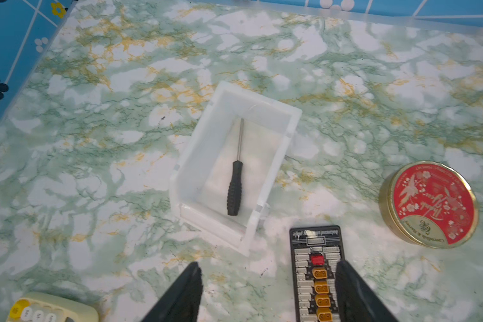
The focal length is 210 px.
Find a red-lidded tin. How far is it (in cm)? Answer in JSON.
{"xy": [426, 197], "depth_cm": 26.3}
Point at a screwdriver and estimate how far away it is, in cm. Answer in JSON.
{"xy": [234, 194], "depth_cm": 30.7}
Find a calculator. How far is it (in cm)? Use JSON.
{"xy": [48, 320], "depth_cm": 27.8}
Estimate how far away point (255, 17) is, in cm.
42.4
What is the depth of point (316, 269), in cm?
26.5
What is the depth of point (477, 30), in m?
0.381
